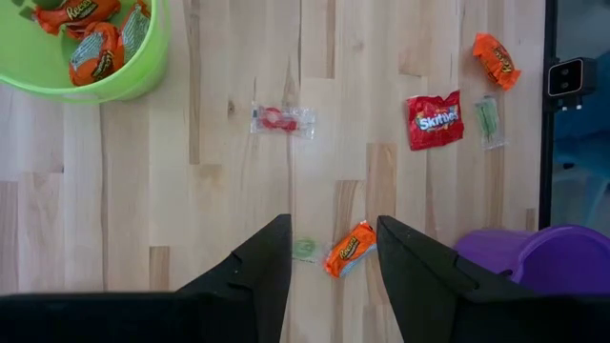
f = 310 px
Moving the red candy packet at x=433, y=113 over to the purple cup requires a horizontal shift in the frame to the right.
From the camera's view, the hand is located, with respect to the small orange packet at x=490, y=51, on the left.
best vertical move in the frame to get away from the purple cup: up
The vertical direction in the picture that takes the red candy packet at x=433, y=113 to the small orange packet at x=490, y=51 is up.
